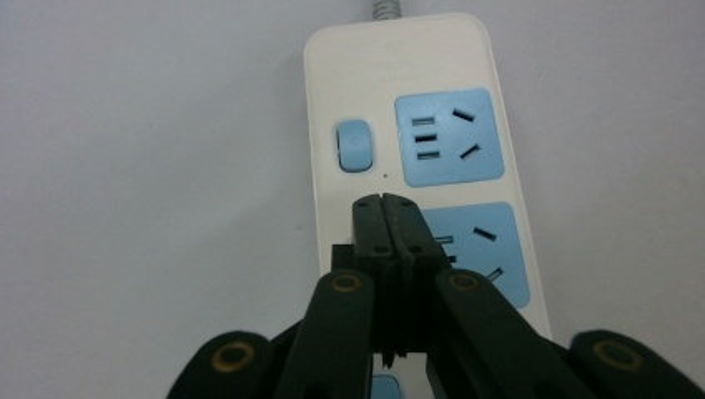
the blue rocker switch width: 12 mm
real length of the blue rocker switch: 19 mm
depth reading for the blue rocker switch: 127 mm
